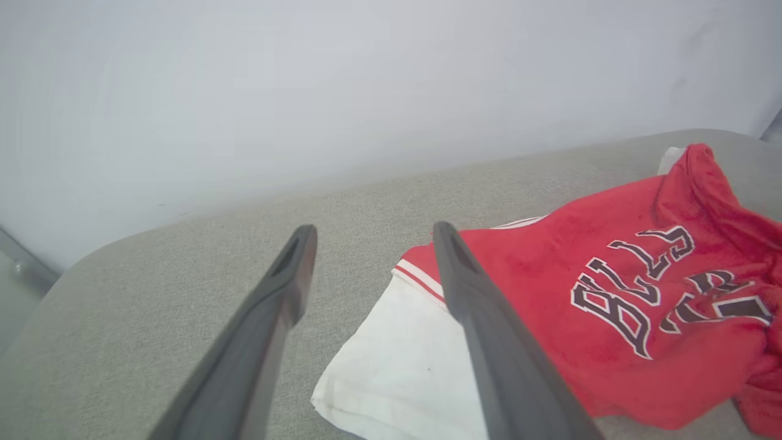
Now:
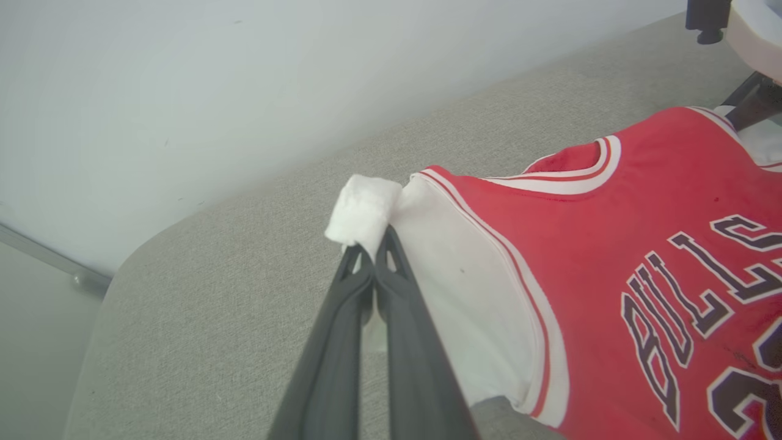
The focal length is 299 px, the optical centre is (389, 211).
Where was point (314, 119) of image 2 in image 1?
[325, 156]
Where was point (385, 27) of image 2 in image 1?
[414, 87]
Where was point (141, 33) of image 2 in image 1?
[179, 34]
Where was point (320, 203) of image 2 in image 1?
[320, 239]
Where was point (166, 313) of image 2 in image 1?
[113, 329]
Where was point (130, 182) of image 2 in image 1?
[115, 176]
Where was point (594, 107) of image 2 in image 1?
hidden
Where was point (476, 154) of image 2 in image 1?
[491, 221]
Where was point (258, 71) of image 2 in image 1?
[284, 98]
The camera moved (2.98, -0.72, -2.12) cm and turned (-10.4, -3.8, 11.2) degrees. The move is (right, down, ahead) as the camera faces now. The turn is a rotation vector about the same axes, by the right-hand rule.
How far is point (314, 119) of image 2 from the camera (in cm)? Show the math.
Match in image 1: (325, 156)
Lens distortion: small
With the camera's turn undone = (325, 156) rotated by (10.4, 3.8, -11.2) degrees = (328, 111)
Parallax in x = 328 - 314 = 14 px
Pixels from centre = 328 - 389 = -61 px
Depth = (focal length · move right - pixels from centre · move ahead) / parallax = (299 · 2.98 - (-61) · (-2.12)) / 14 = (891.02 - 129.32) / 14 = 761.7 / 14 = 54.4 cm
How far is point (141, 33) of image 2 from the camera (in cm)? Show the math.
Match in image 1: (179, 34)
Lens distortion: too large to triangulate
Estimated depth ≈ 38.0 cm
